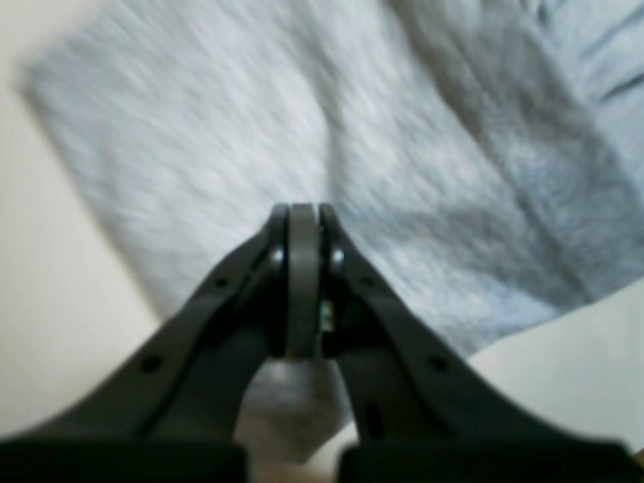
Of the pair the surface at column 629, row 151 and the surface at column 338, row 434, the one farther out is the surface at column 338, row 434.
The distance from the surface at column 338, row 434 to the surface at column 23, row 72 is eight inches.
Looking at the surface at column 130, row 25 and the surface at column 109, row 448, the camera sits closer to the surface at column 109, row 448.
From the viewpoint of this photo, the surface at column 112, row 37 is six inches away.
